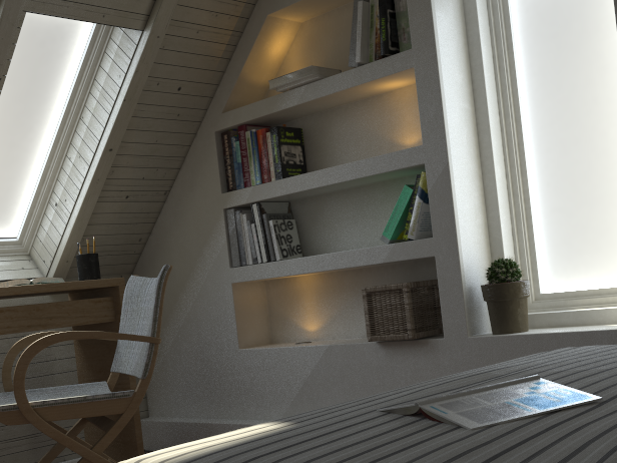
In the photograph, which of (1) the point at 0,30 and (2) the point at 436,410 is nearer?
(2) the point at 436,410

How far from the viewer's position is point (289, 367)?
3545 millimetres

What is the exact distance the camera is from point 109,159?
11.8ft

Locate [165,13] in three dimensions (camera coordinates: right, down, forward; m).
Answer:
(-0.53, -0.80, 3.30)

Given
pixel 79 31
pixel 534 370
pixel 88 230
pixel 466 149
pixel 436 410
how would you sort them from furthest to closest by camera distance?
pixel 88 230, pixel 79 31, pixel 466 149, pixel 534 370, pixel 436 410

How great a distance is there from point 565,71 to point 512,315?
87 centimetres

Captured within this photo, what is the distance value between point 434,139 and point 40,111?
162cm

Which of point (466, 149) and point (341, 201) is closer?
point (466, 149)

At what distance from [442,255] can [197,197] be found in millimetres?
1282

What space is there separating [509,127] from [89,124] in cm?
164

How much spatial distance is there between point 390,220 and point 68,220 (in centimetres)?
140

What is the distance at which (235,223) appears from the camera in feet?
12.3

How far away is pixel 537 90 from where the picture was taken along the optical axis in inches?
126

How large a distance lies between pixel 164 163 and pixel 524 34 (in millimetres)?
1578

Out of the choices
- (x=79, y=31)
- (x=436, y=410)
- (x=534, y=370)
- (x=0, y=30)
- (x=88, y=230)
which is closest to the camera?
(x=436, y=410)

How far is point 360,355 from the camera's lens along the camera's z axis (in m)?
3.30

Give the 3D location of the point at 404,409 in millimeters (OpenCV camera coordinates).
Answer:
(146, 271, 1337)

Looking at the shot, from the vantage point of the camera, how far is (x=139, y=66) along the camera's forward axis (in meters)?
3.38

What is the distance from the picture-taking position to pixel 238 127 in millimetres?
3739

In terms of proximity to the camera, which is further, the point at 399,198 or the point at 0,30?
the point at 399,198

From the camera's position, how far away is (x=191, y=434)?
12.6 feet

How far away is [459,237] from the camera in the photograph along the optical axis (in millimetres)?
3024

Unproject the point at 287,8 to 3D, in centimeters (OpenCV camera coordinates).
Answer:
(-8, -87, 353)
